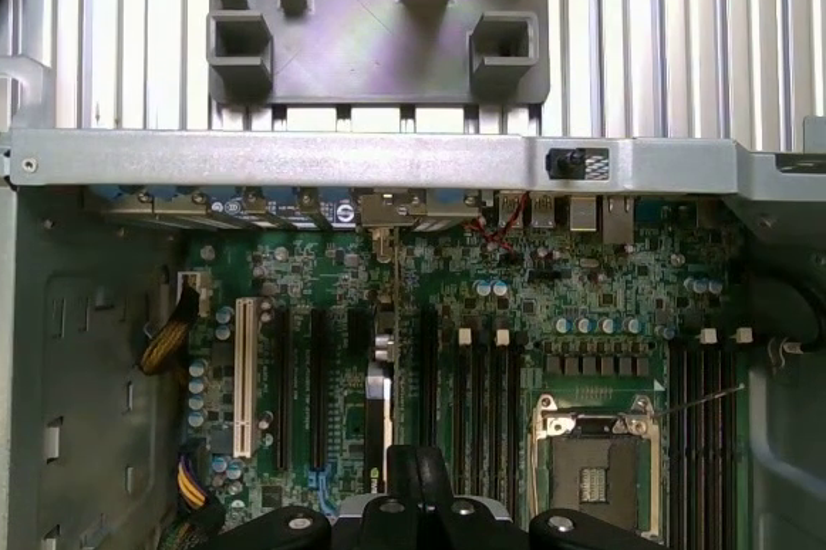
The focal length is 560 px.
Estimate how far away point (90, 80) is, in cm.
34.4
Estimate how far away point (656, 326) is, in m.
0.321
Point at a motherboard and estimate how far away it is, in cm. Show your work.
Pixel: (556, 353)
Edges: (188, 385), (738, 385)
Size in the image = 738 - 188 = 550 px
True size ≈ 31.4 cm
Depth = focal length × true size / size in the image = 560 × 31.4 / 550 = 32.0 cm
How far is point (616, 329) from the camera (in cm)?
32.0
